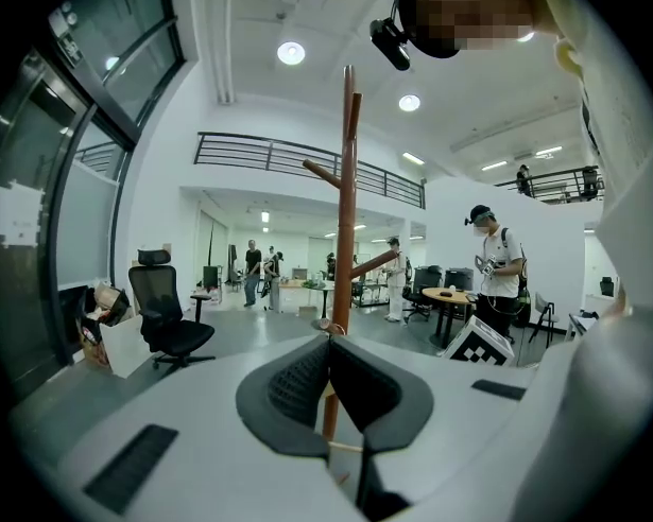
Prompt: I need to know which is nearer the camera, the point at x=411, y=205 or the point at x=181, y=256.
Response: the point at x=181, y=256

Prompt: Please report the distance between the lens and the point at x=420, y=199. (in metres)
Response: 4.56 m

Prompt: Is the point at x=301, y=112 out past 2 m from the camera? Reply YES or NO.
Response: YES

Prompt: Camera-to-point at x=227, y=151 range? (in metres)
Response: 2.82 m

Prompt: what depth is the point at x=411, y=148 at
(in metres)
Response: 4.62 m

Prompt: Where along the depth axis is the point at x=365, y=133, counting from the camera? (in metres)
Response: 4.23 m

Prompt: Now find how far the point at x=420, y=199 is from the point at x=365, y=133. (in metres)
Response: 2.81 m

